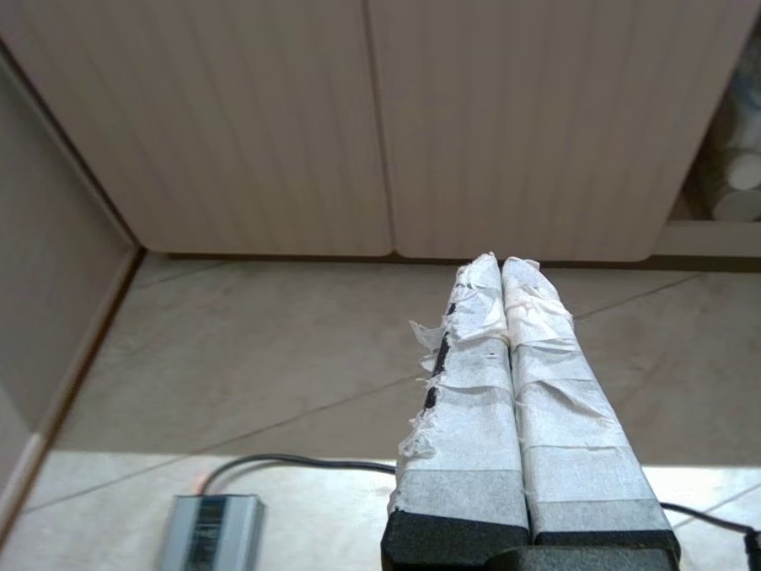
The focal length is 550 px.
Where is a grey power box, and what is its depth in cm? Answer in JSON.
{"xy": [215, 521], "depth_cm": 65.6}
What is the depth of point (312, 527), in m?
0.706
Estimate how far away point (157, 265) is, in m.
0.966
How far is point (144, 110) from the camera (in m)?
0.696
